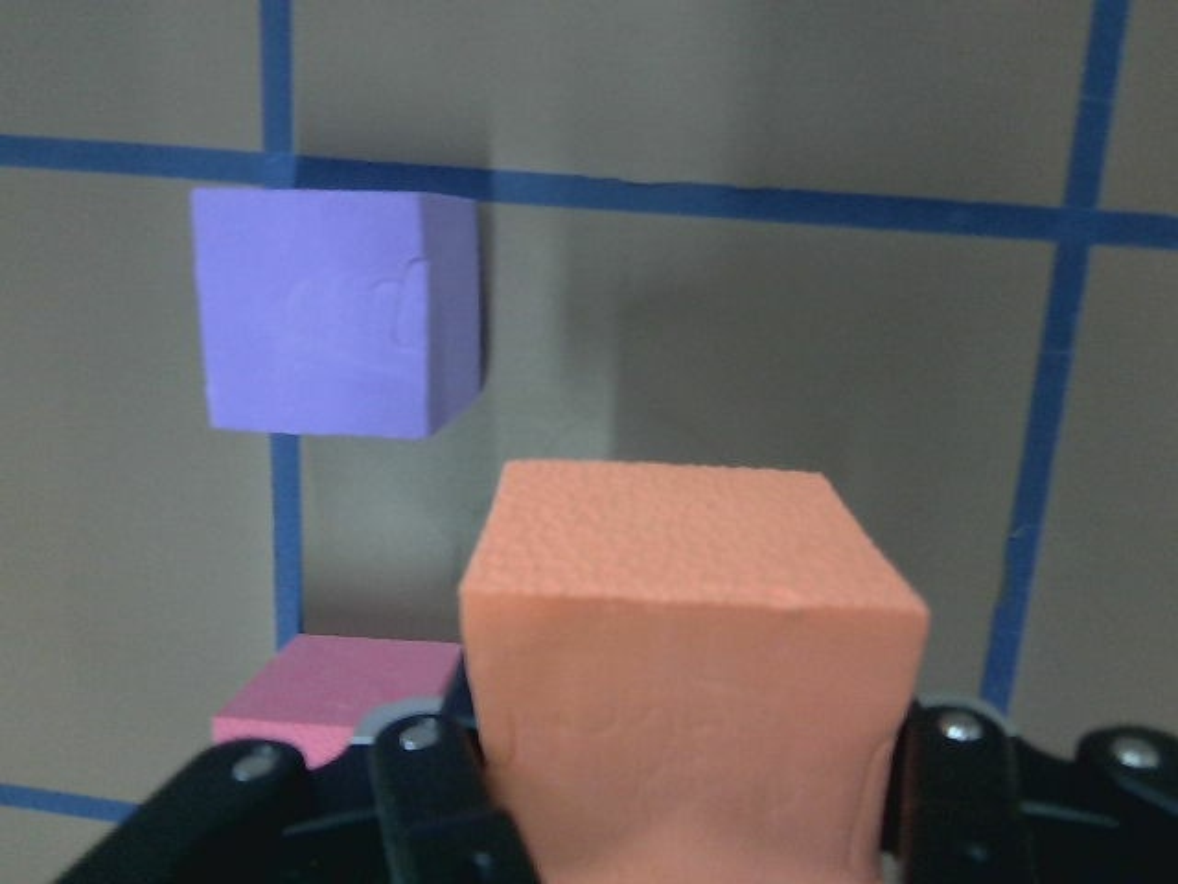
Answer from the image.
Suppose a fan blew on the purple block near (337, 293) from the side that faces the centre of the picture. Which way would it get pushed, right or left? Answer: Left.
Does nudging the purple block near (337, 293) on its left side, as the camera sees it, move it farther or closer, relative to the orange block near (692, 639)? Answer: Closer.
